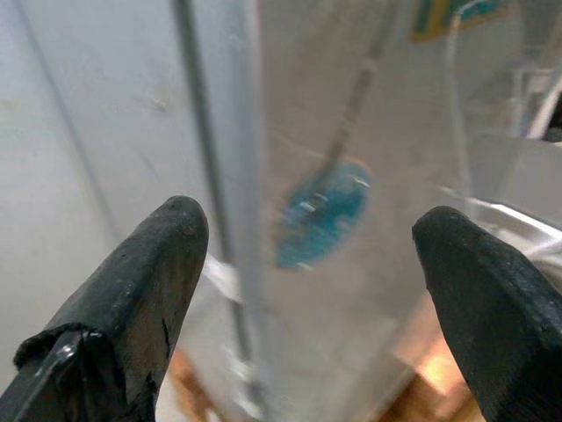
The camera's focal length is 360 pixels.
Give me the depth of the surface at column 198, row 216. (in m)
Roughly 0.094 m.
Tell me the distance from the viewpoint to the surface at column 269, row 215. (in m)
It's 0.175 m away.
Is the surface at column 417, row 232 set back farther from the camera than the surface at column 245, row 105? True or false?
False.
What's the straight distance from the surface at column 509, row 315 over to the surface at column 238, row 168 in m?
My estimate is 0.121 m.
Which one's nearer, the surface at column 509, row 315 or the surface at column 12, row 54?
the surface at column 509, row 315
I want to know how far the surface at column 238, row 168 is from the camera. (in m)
It's 0.161 m away.
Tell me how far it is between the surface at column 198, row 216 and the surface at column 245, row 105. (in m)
Best guess: 0.063 m.
